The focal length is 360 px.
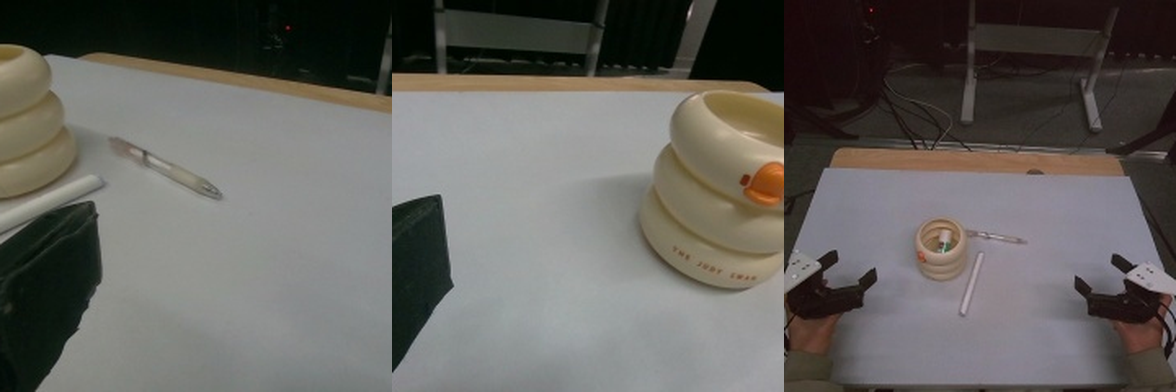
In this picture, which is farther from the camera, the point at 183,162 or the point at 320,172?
the point at 183,162

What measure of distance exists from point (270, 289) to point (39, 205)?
0.18m

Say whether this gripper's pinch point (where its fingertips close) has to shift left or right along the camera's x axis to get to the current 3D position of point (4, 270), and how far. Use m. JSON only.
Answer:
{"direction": "left", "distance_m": 0.053}

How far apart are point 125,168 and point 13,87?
104mm

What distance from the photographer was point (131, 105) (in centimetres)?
44.2

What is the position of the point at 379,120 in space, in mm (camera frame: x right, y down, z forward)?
(192, -79, 350)

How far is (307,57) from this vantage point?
1.86 m

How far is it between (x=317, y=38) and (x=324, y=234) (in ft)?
5.90

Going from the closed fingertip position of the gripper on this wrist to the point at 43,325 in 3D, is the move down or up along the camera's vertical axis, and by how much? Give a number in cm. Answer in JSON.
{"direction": "down", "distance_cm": 1.7}

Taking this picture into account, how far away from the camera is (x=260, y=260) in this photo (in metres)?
0.22

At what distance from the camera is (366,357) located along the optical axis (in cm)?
16.3

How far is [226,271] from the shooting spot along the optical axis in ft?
0.71

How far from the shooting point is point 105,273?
0.23 m

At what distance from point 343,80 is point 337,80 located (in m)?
0.04

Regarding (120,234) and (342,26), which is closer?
(120,234)

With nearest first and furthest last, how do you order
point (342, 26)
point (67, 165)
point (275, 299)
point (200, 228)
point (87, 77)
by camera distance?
point (275, 299), point (200, 228), point (67, 165), point (87, 77), point (342, 26)

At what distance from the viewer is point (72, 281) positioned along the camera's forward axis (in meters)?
0.08

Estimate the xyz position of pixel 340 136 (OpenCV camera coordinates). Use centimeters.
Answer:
(14.0, -5.8, 33.1)

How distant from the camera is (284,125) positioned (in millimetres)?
361

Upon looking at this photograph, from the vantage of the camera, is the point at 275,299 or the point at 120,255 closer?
the point at 275,299

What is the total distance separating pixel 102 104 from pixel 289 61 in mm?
1726

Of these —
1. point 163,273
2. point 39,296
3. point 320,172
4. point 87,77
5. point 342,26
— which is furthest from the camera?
point 342,26

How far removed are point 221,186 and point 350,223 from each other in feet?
0.34

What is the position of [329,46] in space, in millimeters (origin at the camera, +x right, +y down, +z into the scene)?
(682, -766, 1747)

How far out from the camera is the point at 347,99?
17.47 inches

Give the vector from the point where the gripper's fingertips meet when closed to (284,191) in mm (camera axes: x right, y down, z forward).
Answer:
(48, -10, 163)

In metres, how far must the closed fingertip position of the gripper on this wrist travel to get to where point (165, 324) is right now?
0.11
